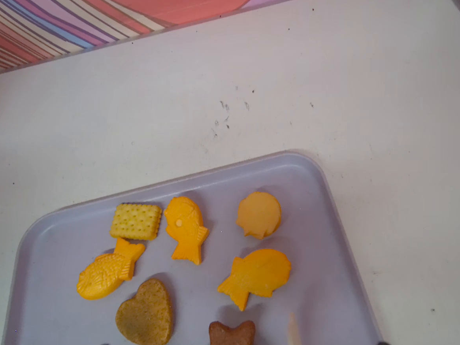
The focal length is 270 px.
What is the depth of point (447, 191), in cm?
24.8
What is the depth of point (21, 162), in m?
0.33
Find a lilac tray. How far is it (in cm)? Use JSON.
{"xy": [57, 327], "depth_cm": 24.4}
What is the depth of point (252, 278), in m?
0.23
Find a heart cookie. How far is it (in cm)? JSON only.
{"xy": [144, 313], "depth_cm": 23.0}
